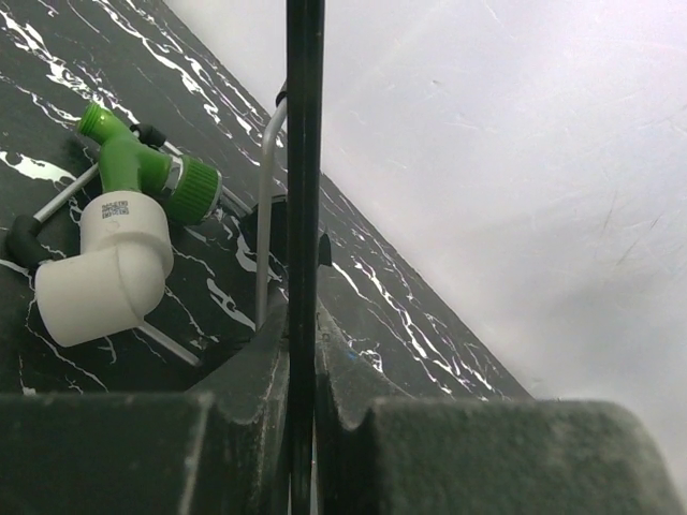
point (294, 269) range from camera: 0.090 meters
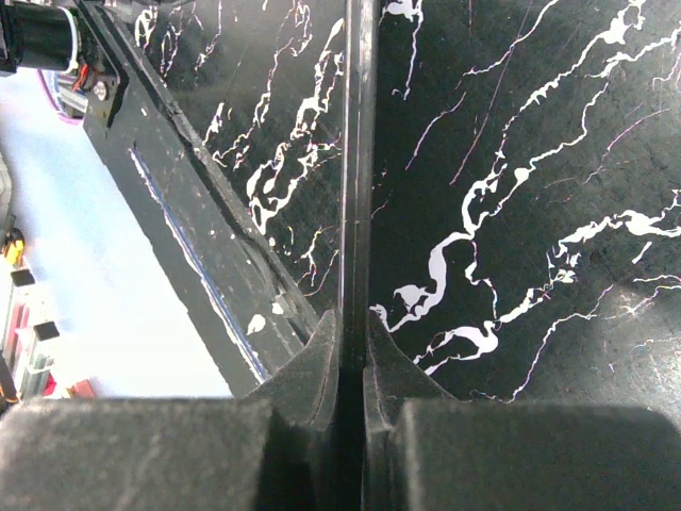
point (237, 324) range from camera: 0.411 meters
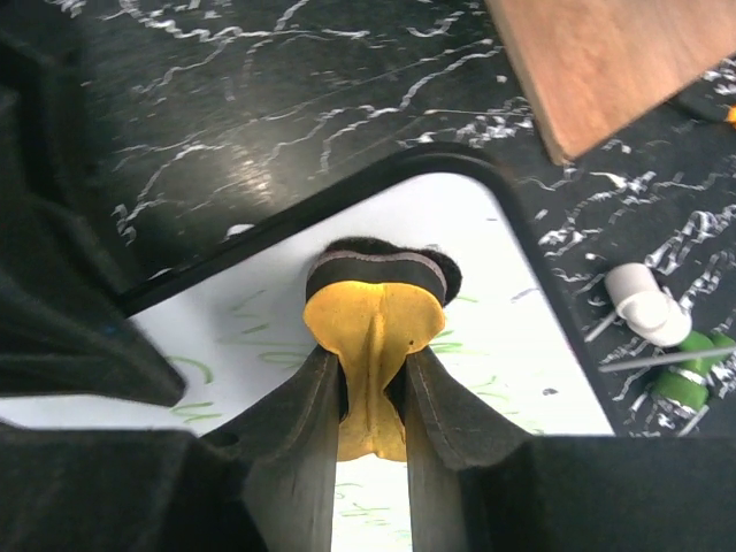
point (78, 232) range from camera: 0.130 meters
